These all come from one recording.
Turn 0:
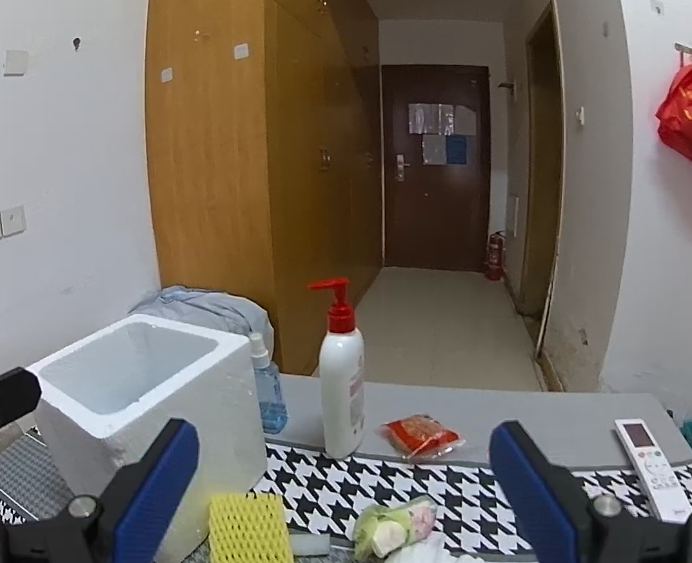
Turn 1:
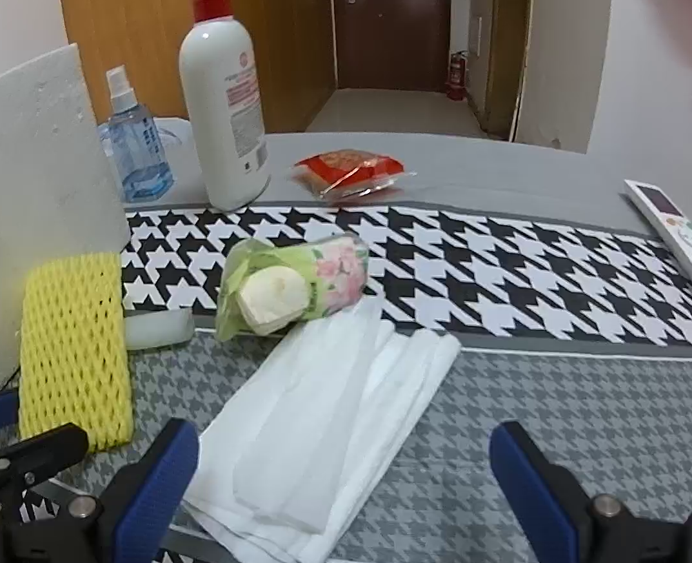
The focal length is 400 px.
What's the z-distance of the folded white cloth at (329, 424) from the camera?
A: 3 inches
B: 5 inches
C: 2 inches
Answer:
B
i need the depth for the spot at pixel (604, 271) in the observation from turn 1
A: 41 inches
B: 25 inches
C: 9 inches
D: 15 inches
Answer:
C
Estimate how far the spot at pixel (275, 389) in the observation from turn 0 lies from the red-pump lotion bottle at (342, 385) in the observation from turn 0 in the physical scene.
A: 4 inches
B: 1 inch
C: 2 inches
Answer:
A
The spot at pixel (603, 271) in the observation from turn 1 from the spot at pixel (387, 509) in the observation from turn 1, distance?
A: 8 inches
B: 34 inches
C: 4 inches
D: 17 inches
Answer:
A
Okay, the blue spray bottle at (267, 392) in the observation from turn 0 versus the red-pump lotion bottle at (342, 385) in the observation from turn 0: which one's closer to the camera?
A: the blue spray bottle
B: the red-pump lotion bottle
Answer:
B
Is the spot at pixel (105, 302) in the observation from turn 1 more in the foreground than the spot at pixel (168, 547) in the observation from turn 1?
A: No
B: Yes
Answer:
A
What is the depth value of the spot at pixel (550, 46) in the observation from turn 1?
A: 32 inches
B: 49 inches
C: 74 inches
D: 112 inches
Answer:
B
